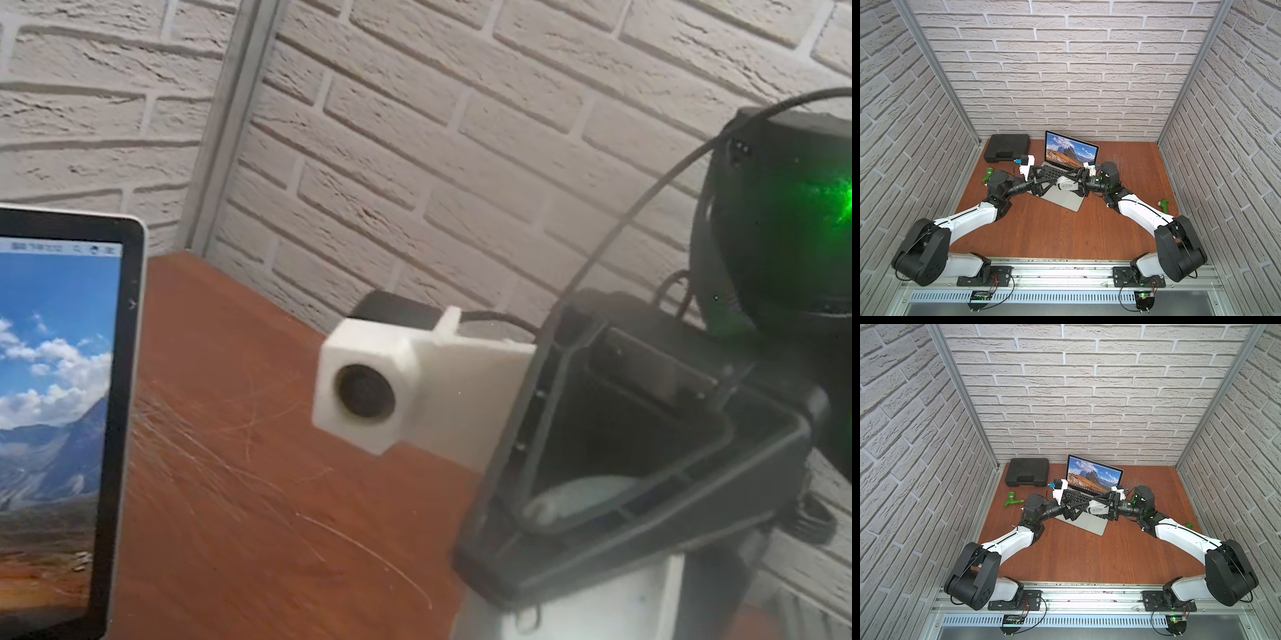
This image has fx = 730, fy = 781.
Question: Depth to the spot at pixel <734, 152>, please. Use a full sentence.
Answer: The camera sees the spot at pixel <734, 152> at a depth of 0.235 meters.

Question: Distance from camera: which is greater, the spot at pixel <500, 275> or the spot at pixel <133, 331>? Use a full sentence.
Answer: Given the spot at pixel <500, 275> and the spot at pixel <133, 331>, the farther one from the lens is the spot at pixel <500, 275>.

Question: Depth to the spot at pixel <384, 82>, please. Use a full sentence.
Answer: The spot at pixel <384, 82> sits 0.751 meters from the camera.

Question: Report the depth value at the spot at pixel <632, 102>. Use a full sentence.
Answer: Looking through the camera, the spot at pixel <632, 102> is about 0.663 meters away.

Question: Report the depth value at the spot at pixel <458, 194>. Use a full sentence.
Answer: Looking through the camera, the spot at pixel <458, 194> is about 0.749 meters away.

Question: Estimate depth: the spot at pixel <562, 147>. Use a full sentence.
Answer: From the viewpoint of this photo, the spot at pixel <562, 147> is 0.698 meters away.

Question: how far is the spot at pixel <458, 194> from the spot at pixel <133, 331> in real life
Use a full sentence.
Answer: Between the spot at pixel <133, 331> and the spot at pixel <458, 194>, the distance is 0.452 meters.

